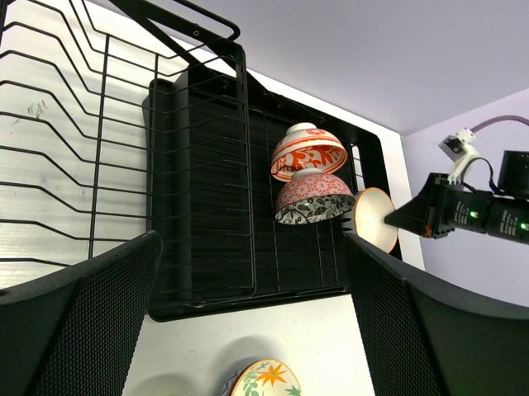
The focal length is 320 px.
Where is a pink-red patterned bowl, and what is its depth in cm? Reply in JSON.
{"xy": [311, 206], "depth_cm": 50.6}
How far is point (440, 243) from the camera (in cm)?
86.0
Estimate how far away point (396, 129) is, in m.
0.911
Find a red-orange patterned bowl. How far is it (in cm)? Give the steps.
Pixel: (293, 150)
Edge pixels: (272, 156), (340, 143)
Size in the image = √((340 − 272)² + (156 − 143)²) = 69 px
Actual size ≈ 9.8 cm
Distance from the camera = focal length × actual size / size in the image = 320 × 9.8 / 69 = 45.4 cm
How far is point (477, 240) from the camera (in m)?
0.791
